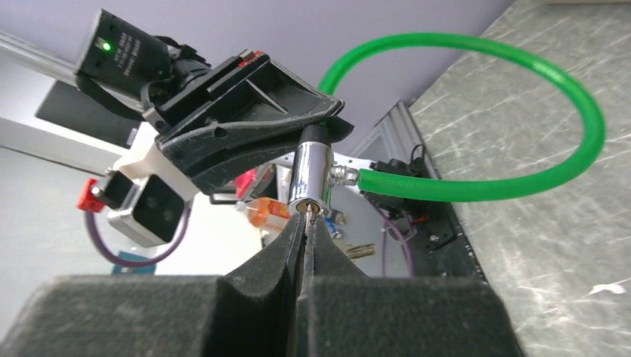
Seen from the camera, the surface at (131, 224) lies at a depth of 8.5 inches.
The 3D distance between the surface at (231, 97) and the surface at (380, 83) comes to 23.8 inches.
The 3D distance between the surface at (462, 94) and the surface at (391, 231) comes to 12.4 inches.
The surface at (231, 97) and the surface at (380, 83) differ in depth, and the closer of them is the surface at (231, 97).
